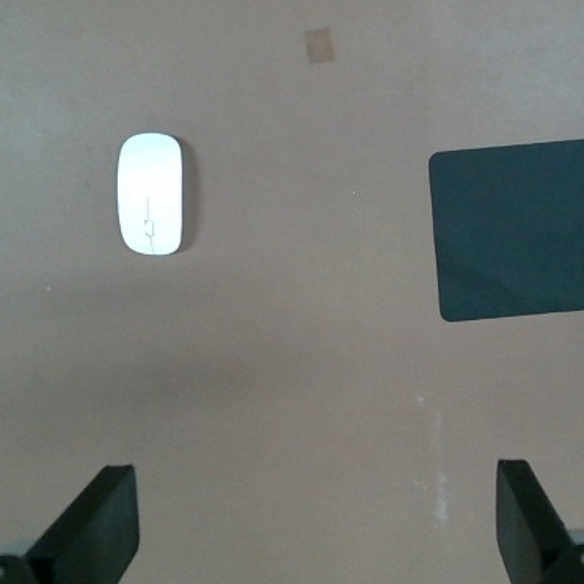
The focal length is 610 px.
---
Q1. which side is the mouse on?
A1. Left.

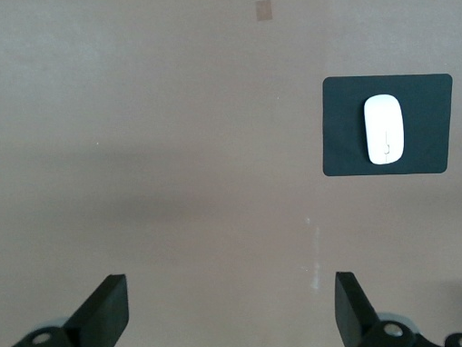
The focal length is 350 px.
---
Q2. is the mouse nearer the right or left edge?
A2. Right.

